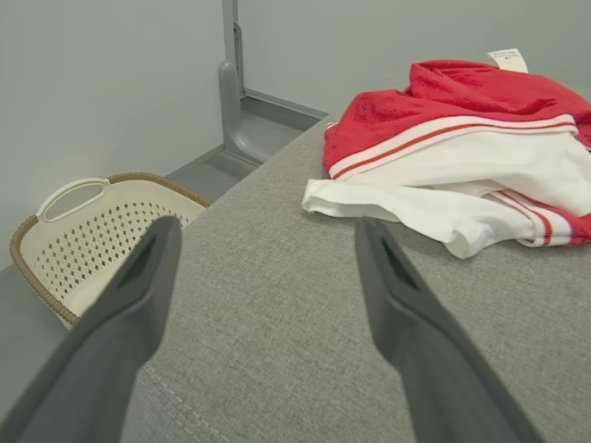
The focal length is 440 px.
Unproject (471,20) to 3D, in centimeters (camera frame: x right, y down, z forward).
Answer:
(29.9, -34.2, 75.3)

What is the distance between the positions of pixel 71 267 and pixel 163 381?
0.506m

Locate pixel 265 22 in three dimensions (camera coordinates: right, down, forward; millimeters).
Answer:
(-67, -456, 976)

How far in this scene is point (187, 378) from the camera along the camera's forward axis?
21.0 centimetres

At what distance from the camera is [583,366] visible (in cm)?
20.3

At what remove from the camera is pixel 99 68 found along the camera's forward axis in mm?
578

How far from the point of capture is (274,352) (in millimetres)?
213

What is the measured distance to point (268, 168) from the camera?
344 mm

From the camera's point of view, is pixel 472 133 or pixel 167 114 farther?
pixel 167 114

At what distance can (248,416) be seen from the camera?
195mm

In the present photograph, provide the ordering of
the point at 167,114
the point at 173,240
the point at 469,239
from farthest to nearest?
the point at 167,114 > the point at 469,239 > the point at 173,240

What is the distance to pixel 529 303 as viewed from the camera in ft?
0.746

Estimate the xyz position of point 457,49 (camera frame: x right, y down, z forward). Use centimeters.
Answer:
(28.5, -30.6, 78.5)

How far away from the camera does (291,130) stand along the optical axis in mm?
1102

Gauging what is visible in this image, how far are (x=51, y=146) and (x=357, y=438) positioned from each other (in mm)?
558

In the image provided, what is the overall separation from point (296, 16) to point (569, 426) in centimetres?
91.5

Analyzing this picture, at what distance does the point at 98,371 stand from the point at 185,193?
1.949 ft

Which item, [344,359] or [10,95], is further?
[10,95]

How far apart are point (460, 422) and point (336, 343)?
15.2 centimetres

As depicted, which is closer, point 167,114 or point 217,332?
point 217,332

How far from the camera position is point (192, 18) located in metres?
0.675

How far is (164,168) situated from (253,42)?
0.448 metres

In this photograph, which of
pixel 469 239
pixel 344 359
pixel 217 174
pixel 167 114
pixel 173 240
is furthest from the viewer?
pixel 217 174
